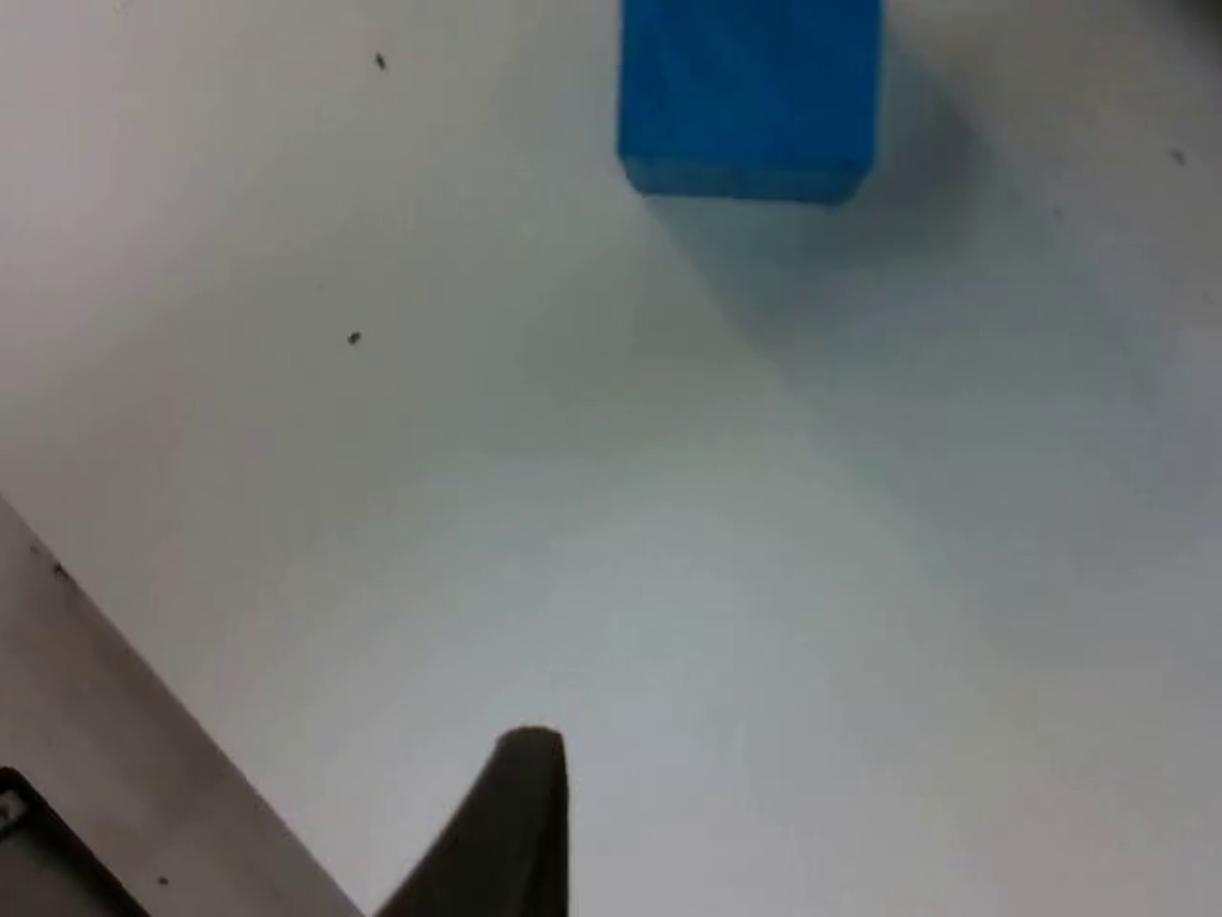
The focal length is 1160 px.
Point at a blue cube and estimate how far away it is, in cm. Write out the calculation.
Position in the image: (749, 96)
Edges: (622, 94), (875, 103)
Apparent span = √((875 - 622)² + (103 - 94)²) = 253 px
Real span ≈ 4.7 cm
Depth = focal length · real span / apparent span = 1160 · 4.7 / 253 = 21.5 cm
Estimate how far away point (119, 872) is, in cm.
29.4
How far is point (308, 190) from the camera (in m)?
0.274
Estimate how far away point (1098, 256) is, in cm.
26.2
